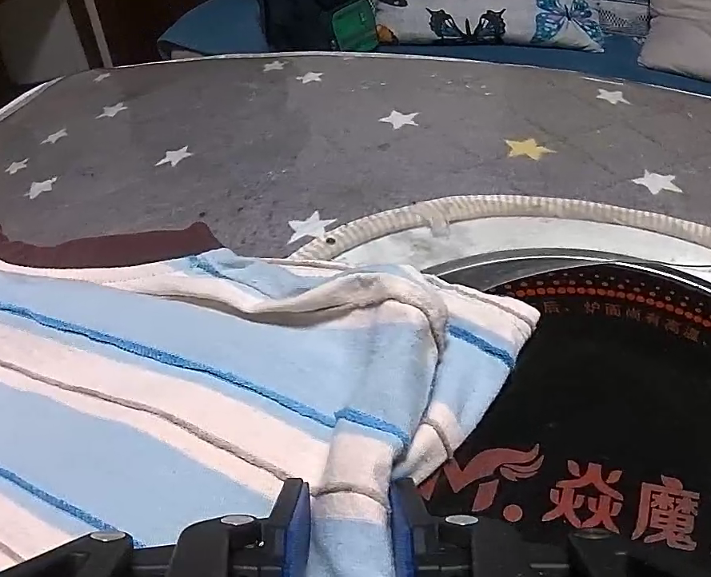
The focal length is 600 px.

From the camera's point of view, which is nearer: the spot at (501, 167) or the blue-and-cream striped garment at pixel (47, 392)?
blue-and-cream striped garment at pixel (47, 392)

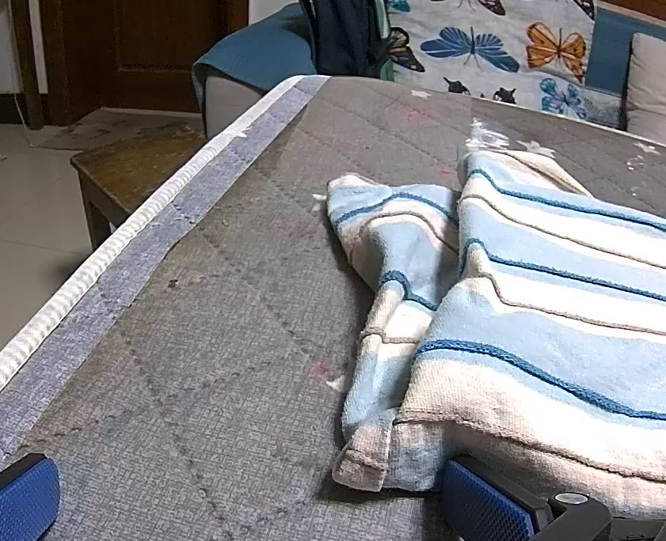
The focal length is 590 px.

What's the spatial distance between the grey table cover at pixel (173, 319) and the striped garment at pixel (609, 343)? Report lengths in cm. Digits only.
15.2

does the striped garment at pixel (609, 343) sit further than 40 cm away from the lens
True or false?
False.

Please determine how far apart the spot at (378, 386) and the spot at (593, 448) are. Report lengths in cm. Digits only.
6.6

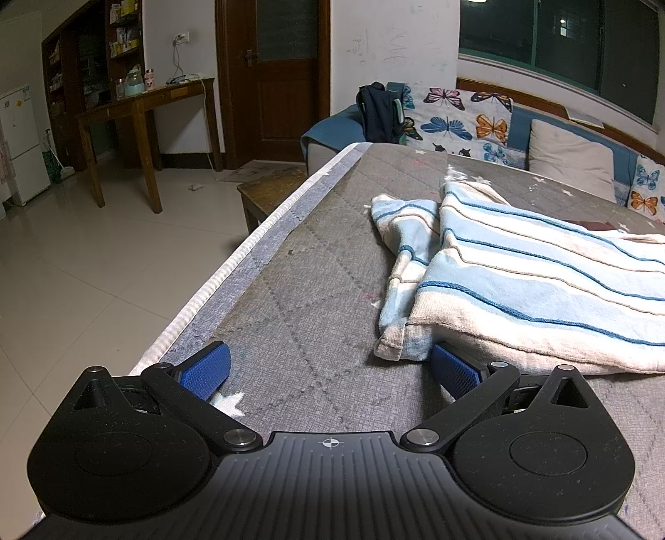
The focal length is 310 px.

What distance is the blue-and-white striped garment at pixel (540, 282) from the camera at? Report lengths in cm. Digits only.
16.5

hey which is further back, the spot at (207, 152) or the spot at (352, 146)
spot at (207, 152)

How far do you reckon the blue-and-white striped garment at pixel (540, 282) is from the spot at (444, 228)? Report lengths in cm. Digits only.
7.6

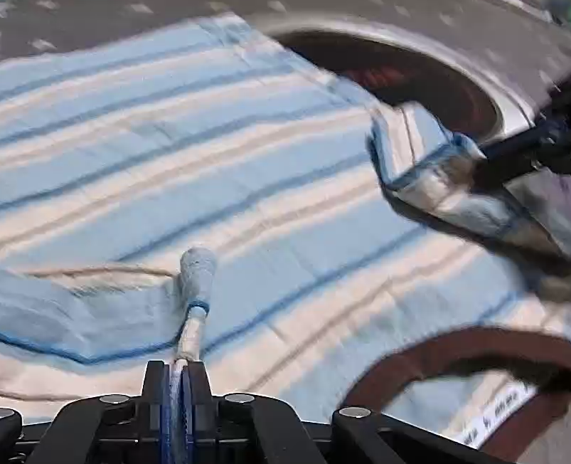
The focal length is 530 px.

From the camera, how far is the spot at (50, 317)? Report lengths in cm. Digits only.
18.8

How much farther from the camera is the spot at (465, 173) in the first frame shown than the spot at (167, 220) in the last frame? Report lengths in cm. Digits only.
4.9

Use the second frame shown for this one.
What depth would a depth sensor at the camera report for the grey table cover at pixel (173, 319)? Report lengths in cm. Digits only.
21.3

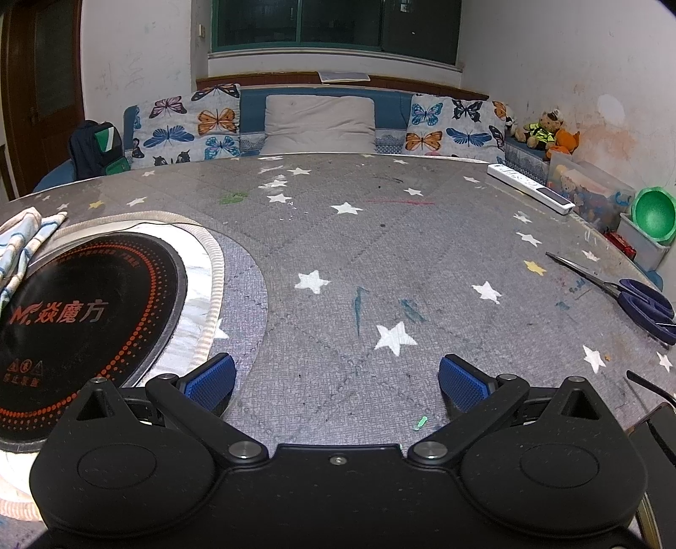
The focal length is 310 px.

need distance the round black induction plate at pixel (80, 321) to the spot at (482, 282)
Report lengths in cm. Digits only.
30.2

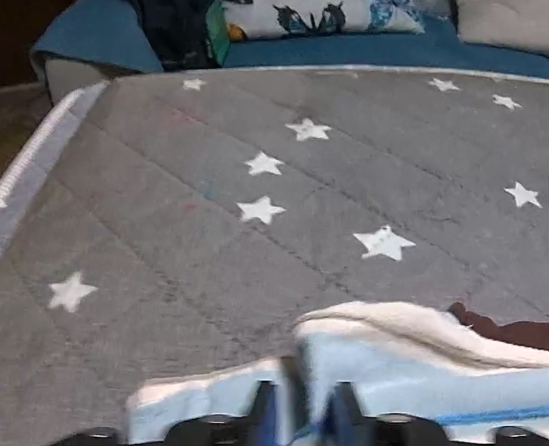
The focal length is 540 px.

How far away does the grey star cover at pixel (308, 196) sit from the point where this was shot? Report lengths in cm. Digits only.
30.6

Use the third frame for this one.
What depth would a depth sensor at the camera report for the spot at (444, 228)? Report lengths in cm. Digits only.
20.4

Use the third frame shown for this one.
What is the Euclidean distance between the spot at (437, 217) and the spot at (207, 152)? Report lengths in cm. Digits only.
250.4

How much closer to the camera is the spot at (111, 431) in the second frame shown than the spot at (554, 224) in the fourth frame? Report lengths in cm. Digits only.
13.4

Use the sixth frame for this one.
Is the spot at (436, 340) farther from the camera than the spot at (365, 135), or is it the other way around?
spot at (365, 135)

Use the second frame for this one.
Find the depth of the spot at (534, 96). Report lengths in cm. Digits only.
153.6

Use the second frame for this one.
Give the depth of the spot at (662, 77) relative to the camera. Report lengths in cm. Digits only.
151.8

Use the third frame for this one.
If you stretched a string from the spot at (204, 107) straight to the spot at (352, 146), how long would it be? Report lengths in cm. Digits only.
213.2

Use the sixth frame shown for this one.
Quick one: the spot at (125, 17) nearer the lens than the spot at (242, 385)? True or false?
False.

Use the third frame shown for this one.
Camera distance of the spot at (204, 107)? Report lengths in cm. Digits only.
202.0

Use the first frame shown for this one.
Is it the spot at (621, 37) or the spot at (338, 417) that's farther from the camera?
spot at (621, 37)

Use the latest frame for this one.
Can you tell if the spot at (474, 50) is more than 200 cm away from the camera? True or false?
False.

